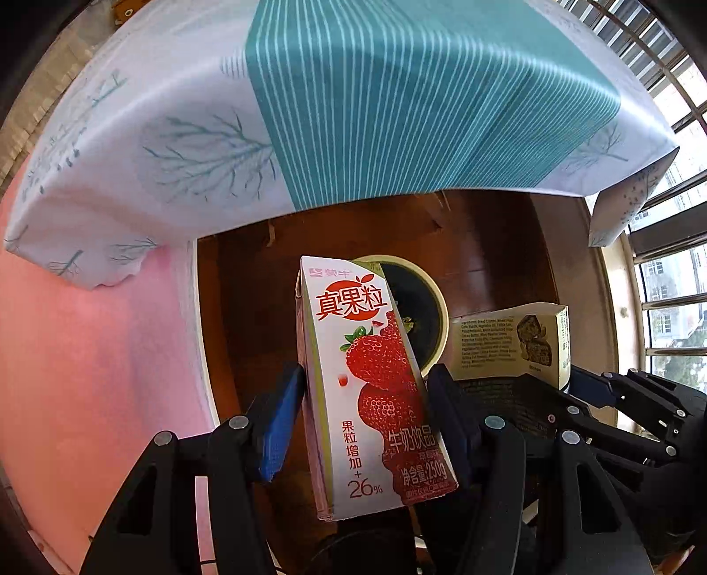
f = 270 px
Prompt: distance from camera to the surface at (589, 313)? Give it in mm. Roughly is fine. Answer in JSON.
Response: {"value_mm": 518}

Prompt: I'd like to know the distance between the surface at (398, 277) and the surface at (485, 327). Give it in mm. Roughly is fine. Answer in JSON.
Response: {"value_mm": 392}

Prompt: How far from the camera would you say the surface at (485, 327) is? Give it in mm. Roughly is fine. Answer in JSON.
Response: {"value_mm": 162}

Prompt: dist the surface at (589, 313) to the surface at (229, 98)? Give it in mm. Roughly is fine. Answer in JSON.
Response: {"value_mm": 772}

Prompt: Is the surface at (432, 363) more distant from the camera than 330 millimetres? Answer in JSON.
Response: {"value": true}

